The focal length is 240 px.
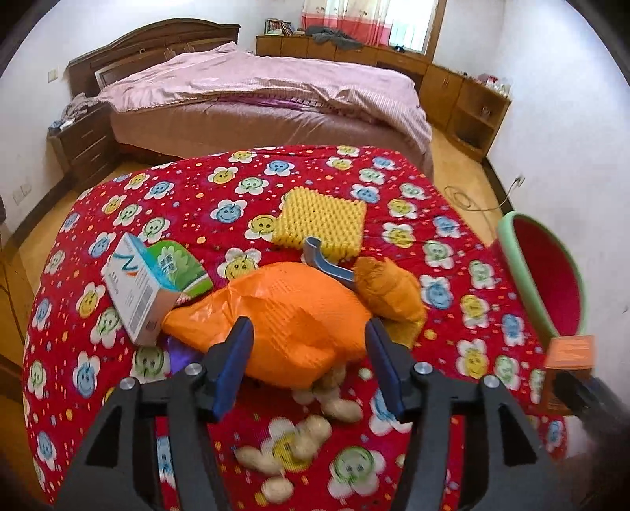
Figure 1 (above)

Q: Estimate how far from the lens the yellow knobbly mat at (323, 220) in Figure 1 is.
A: approx. 221 mm
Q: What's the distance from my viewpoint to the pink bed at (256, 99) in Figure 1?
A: approx. 799 mm
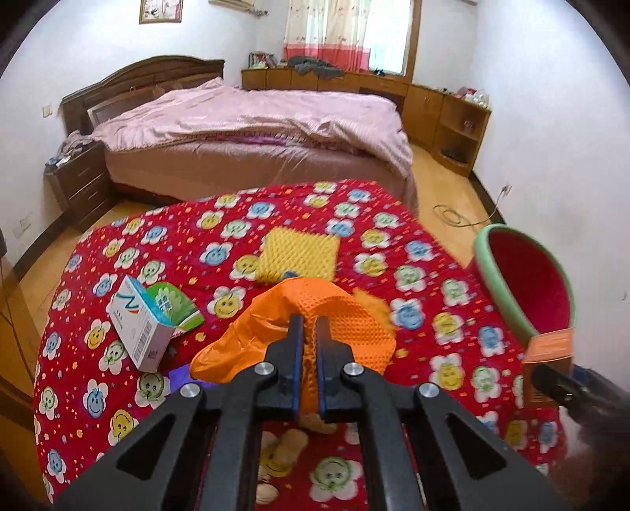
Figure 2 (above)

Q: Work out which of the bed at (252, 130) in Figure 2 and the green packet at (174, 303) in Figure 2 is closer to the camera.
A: the green packet
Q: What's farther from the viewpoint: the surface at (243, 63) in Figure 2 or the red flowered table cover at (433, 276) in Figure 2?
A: the surface at (243, 63) in Figure 2
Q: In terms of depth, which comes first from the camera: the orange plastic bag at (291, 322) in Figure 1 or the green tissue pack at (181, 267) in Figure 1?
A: the orange plastic bag
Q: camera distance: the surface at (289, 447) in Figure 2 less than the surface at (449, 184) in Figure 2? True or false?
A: true
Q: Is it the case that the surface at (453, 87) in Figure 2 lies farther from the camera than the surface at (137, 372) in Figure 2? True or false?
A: true
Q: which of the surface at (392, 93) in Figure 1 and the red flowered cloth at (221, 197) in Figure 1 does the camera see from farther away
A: the surface at (392, 93) in Figure 1
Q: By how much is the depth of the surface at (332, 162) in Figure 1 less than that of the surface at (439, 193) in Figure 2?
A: 1370 mm
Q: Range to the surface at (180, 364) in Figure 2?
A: approx. 171 mm
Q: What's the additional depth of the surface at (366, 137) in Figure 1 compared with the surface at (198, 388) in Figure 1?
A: approx. 673 mm
